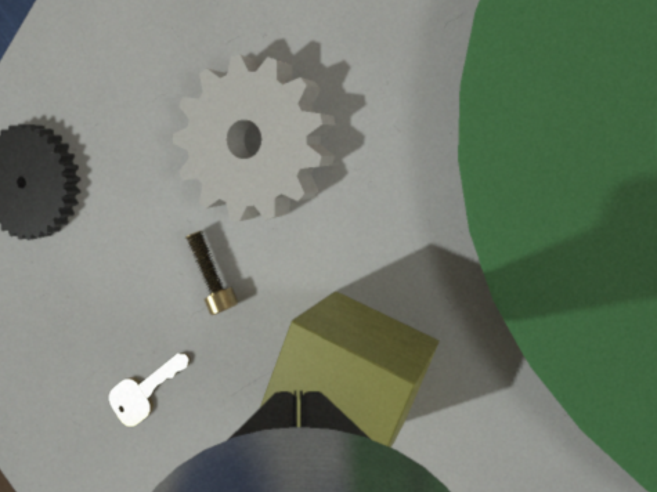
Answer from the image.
Compute the left/right, up/down and forward/back components of the move to the block, in the hand frame. Give it in cm.
Answer: 1.7 cm to the right, 0.1 cm up, 2.1 cm forward
What's the distance to the gear located at (228,129) from the camera position?
[a] 42.2 cm
[b] 23.0 cm
[c] 12.5 cm
[d] 77.7 cm
Answer: [b]
What is the Euclidean distance from the gripper fingertips to the key?
[a] 6.8 cm
[b] 2.0 cm
[c] 3.6 cm
[d] 12.6 cm
Answer: [d]
Estimate the vertical offset, in the gripper's frame, from the end-effector axis to the bolt. Give it in cm.
Answer: 0.3 cm up
From the jaws, how far left or right is the gear located at (228,129)?
[a] 2.6 cm to the right
[b] 2.6 cm to the left
Answer: [b]
